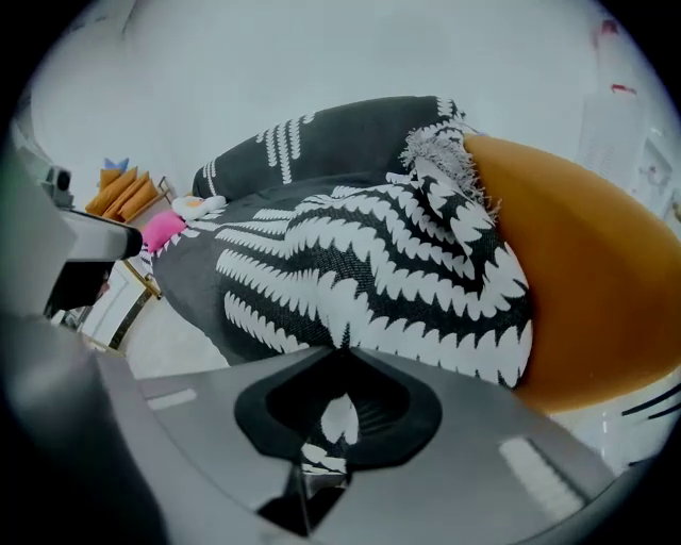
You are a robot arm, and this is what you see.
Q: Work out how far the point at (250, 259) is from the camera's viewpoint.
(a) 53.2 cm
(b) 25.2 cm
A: b
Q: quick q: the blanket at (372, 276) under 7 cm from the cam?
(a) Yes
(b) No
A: b
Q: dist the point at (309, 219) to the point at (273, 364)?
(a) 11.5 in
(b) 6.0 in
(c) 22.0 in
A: b
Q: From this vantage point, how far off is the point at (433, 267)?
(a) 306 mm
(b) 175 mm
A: b
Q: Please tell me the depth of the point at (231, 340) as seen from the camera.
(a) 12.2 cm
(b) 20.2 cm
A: b
